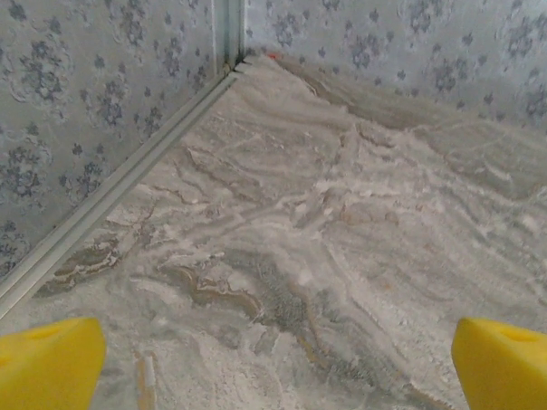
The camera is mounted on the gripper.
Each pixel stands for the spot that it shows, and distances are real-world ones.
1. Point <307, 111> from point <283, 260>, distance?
21.3 cm
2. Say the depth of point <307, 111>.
43.3 cm
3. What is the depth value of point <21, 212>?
31.3 cm
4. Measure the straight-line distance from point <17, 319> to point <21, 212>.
11.3 cm
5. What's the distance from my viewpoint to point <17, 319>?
24.2 cm
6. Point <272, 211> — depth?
32.8 cm
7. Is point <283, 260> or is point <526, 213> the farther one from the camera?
point <526, 213>
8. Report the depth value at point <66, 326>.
8.3 cm
